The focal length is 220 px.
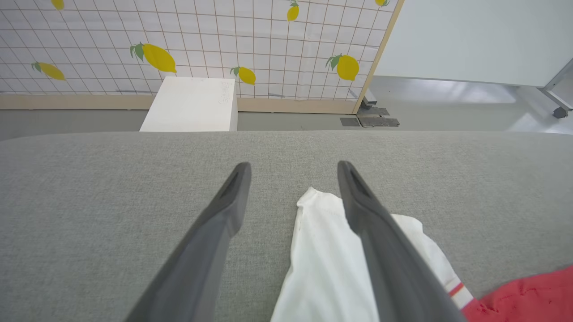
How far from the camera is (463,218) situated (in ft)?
0.712

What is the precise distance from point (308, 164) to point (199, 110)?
0.463m

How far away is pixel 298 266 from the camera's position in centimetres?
17.1

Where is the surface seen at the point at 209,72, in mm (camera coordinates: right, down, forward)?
(-243, -257, 695)

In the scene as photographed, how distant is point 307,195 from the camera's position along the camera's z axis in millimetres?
215

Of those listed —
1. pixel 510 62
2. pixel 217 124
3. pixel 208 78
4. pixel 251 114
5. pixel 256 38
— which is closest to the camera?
pixel 217 124

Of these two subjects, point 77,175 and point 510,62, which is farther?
point 510,62

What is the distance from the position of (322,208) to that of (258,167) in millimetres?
82

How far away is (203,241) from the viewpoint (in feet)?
0.219

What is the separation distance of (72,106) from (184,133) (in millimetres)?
784

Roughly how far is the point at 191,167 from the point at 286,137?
0.400ft

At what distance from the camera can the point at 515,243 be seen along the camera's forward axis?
20.2cm

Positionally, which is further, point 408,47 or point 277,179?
point 408,47

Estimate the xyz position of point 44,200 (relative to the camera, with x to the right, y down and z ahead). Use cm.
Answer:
(-22.6, 4.5, 19.1)

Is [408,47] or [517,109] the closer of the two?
[408,47]

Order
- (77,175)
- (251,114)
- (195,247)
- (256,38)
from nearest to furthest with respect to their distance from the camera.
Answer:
1. (195,247)
2. (77,175)
3. (256,38)
4. (251,114)

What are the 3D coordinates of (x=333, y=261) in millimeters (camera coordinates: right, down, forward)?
(40, 89, 175)

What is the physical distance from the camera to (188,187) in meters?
0.213

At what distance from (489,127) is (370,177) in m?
1.059

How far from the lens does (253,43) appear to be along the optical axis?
639 mm

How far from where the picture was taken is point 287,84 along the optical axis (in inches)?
29.85

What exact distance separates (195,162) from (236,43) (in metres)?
0.518

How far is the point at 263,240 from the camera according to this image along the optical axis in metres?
0.184
